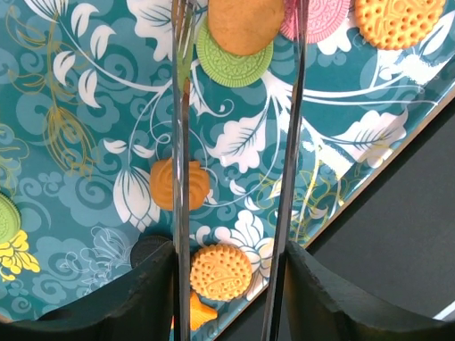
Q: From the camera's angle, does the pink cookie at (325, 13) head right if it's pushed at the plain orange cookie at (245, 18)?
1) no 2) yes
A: 1) no
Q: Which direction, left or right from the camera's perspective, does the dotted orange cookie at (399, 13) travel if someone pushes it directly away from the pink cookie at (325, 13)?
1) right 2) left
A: 1) right
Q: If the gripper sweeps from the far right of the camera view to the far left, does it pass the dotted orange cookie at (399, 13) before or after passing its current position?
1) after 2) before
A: 2) before
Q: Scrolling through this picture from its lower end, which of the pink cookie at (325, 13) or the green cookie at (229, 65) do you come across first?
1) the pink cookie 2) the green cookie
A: 2) the green cookie
